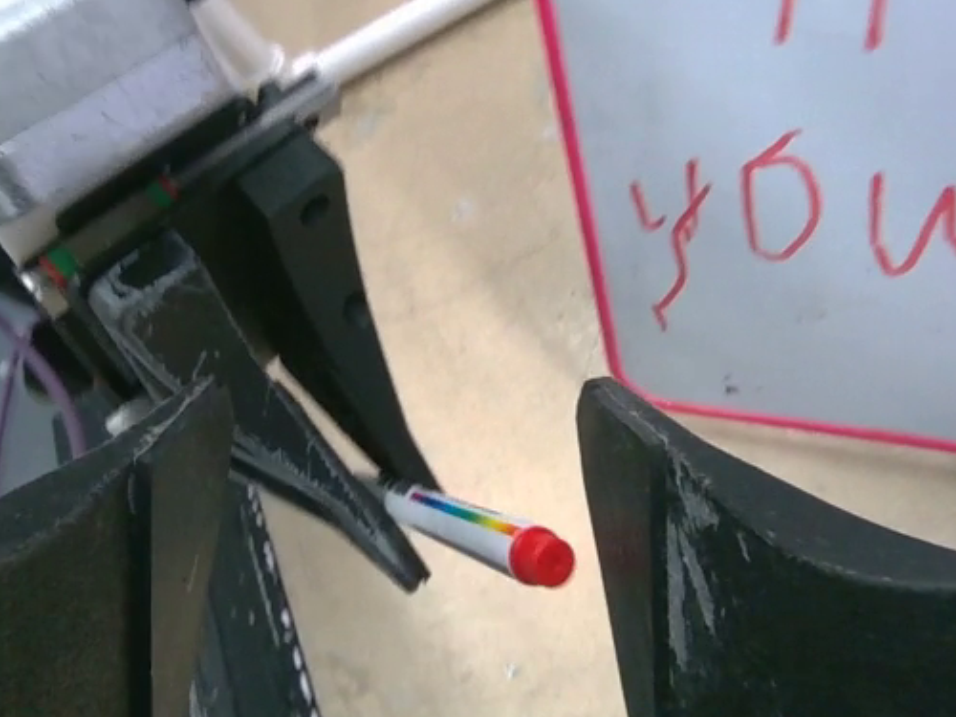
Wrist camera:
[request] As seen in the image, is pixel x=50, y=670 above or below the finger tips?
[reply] Below.
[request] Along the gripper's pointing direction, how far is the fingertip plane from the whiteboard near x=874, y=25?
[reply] Roughly 5.2 in.
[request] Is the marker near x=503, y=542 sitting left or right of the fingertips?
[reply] Right.
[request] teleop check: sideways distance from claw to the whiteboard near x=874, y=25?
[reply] 5.2 in to the right.
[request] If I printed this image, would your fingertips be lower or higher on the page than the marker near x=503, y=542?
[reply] Higher.
